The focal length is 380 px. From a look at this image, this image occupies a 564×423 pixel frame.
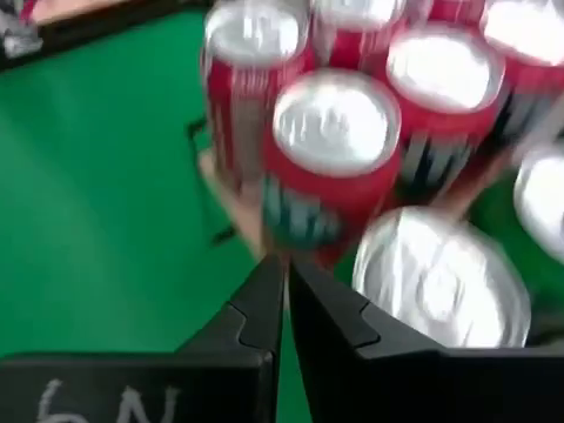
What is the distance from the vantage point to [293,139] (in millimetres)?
159

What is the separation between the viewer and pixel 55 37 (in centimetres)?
60.8

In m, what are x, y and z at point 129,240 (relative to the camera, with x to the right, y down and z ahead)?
(-0.175, 0.033, 0.428)

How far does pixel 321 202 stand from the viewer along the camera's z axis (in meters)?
0.163

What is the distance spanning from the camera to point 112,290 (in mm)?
396

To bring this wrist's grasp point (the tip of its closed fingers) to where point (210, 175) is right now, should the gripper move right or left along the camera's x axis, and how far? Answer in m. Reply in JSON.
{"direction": "left", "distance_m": 0.059}

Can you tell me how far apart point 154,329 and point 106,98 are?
0.363 meters

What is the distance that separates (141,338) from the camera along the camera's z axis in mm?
371

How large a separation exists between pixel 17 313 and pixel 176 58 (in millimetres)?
434

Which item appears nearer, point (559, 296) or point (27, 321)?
point (559, 296)

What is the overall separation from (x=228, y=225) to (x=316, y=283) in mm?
367

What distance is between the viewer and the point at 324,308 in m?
0.074

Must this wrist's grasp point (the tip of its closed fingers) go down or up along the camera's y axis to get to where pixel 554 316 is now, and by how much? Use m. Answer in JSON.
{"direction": "down", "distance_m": 0.024}

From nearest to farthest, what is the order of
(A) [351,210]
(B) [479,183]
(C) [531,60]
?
(A) [351,210] → (C) [531,60] → (B) [479,183]

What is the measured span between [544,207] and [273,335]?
0.418 feet

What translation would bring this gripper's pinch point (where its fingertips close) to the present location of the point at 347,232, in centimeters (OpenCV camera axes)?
(2.7, -0.8, 7.4)

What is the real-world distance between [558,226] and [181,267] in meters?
0.348

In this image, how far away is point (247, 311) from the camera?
0.071 meters

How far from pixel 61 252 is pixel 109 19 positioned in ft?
1.468

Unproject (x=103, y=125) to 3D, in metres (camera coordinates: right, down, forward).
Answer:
(-0.252, -0.122, 0.521)

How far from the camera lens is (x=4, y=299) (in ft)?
1.259

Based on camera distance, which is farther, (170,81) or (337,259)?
(170,81)

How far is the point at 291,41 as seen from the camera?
0.633 ft

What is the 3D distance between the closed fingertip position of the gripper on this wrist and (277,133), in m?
0.073

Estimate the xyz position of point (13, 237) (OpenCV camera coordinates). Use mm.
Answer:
(-314, 31, 423)

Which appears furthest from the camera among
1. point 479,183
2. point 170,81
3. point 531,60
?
point 170,81

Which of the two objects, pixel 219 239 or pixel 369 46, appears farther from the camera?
pixel 219 239
